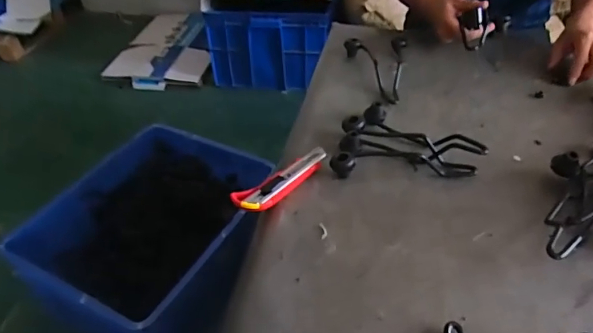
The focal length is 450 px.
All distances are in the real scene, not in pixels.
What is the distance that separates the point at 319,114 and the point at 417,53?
0.887ft

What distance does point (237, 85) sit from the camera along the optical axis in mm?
2146

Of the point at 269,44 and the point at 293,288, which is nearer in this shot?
the point at 293,288

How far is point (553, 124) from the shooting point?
71.4 cm

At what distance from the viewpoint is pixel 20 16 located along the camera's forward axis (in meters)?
2.40

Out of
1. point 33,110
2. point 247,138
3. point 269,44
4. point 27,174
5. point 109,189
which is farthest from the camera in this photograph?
point 33,110

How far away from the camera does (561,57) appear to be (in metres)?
0.81

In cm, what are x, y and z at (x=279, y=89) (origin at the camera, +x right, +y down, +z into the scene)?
(-7.8, -35.8, 208.2)

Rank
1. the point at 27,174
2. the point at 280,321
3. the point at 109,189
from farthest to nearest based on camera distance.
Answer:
the point at 27,174
the point at 109,189
the point at 280,321

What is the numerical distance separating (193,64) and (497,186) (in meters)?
1.82

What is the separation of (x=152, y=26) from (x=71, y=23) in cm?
45.9

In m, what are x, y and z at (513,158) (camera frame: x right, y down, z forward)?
(0.316, -0.012, 0.656)

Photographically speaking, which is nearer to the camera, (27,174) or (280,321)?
(280,321)

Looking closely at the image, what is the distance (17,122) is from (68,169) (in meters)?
0.48

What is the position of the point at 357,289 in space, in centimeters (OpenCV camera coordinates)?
(6.8, 13.6, 49.6)

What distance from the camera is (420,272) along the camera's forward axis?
51.3cm

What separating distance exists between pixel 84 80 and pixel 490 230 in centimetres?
237.8

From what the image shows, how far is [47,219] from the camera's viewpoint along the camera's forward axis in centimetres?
117.6

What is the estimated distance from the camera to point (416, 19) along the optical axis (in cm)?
110.0

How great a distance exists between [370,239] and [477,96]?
0.38m

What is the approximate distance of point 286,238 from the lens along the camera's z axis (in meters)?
0.55

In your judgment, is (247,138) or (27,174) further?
(27,174)

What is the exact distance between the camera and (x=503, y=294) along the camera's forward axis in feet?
1.60
